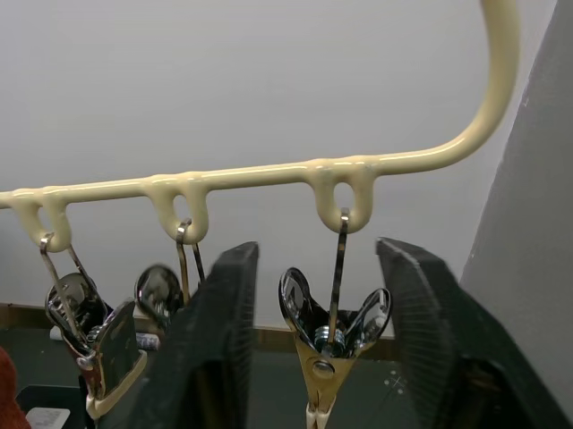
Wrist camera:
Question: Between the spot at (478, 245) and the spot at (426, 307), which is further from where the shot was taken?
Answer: spot at (478, 245)

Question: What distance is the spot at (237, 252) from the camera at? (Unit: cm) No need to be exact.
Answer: 9

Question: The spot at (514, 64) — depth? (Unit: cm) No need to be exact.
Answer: 9

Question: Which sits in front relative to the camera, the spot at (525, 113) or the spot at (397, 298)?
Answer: spot at (397, 298)

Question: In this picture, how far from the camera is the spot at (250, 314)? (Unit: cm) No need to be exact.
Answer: 8

